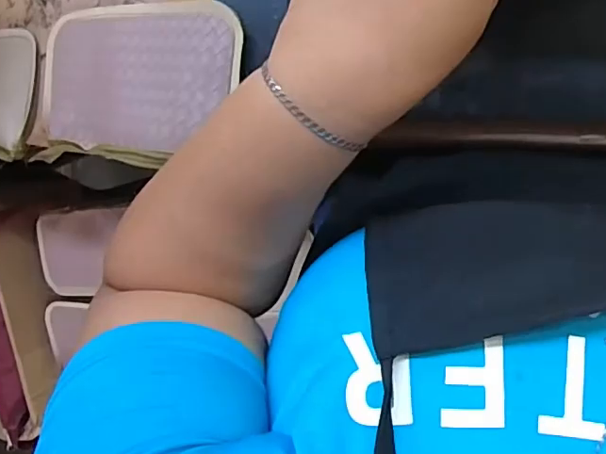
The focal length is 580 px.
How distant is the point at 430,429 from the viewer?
0.199 meters

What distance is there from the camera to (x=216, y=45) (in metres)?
0.392

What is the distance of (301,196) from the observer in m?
0.271

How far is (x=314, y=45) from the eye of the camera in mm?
218

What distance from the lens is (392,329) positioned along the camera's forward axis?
0.220m
